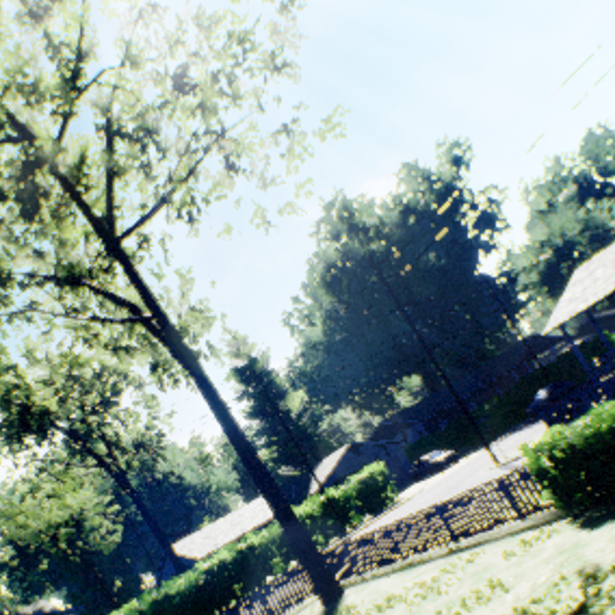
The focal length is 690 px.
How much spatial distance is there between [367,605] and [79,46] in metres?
16.7

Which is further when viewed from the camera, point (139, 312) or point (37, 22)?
point (139, 312)

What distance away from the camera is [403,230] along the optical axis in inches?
3202

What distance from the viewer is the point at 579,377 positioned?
62627 mm

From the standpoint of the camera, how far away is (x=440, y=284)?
7654 centimetres

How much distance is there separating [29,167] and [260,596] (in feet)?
50.2

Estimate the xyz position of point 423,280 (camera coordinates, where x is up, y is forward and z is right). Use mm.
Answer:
(2096, 74664, 11745)

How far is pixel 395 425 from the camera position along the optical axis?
74.2m

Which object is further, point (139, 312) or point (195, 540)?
point (195, 540)

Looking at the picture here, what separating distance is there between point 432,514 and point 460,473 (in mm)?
23746

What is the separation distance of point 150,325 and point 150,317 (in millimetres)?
1518

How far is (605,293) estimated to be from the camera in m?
33.3

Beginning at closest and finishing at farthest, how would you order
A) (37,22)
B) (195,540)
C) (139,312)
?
1. (37,22)
2. (139,312)
3. (195,540)

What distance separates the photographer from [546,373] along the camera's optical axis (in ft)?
199

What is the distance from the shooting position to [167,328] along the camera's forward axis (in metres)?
22.1

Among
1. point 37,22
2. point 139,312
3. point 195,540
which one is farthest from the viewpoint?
point 195,540

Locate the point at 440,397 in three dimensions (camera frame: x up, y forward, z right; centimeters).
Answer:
(-1053, 7775, 1461)

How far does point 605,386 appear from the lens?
3479cm

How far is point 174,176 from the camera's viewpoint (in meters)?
24.1

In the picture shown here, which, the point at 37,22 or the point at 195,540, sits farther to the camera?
the point at 195,540

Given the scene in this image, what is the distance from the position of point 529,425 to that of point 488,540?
3359 cm

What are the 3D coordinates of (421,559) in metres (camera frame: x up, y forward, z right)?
(-7.40, 19.45, 3.30)

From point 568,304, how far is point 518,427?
1883 cm
